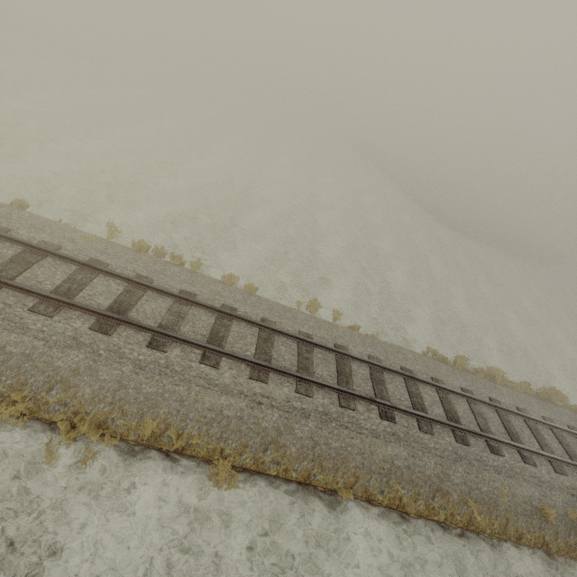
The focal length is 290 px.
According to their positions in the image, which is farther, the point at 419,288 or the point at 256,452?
the point at 419,288

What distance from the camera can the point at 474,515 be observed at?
818 centimetres

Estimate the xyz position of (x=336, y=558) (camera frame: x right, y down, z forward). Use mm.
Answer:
(1101, 6164, 6586)

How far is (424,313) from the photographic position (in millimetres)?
17062

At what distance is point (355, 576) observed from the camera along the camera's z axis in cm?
647

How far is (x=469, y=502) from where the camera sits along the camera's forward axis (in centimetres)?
819

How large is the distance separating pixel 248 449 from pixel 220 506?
124 centimetres

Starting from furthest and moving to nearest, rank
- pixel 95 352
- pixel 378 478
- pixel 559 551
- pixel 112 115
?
pixel 112 115 > pixel 559 551 > pixel 378 478 > pixel 95 352

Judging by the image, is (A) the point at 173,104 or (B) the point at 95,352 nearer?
(B) the point at 95,352

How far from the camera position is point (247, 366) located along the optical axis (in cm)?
833

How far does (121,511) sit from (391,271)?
18.3 metres

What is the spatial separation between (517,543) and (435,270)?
18.3 m

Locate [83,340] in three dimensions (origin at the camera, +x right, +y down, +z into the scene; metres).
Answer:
(-5.02, 1.27, 7.06)

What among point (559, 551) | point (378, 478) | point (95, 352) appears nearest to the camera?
point (95, 352)

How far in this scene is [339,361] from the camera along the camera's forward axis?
9.90m

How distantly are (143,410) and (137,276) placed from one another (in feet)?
14.2

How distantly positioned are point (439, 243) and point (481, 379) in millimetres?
20148

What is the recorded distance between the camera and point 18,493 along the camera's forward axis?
5438mm

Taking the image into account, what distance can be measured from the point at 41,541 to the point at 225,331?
551cm

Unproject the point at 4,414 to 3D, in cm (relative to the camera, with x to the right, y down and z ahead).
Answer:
(-560, 248, 568)

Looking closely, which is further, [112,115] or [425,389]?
[112,115]

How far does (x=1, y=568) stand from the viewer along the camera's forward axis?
4742 millimetres
